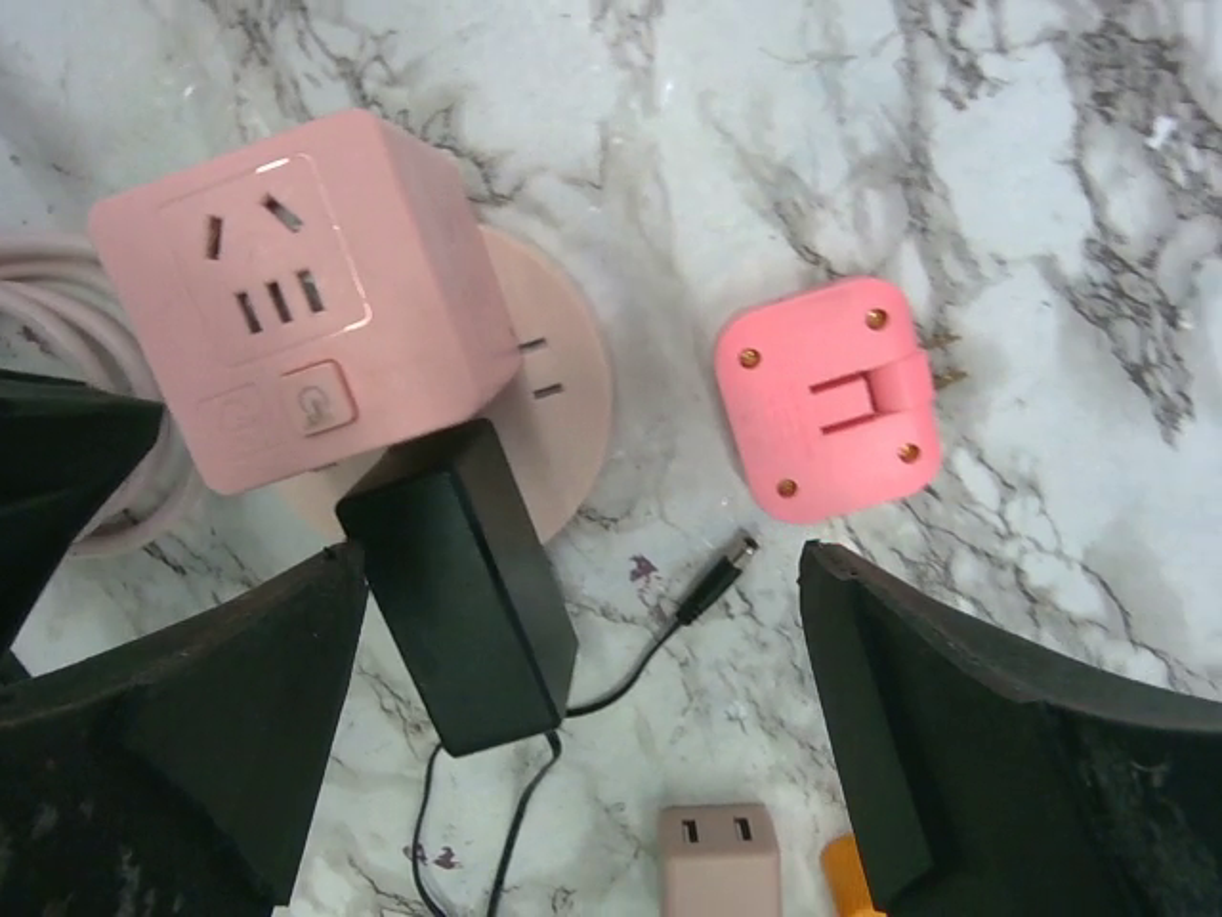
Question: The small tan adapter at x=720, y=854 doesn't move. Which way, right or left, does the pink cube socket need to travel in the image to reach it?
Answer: right

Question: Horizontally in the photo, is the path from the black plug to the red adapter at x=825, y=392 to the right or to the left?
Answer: right

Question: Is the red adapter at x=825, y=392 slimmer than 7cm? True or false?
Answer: True

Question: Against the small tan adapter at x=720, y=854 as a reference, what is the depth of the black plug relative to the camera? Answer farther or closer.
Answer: closer

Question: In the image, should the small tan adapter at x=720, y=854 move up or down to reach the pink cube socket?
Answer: up

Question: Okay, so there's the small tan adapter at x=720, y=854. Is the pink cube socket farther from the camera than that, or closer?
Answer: closer

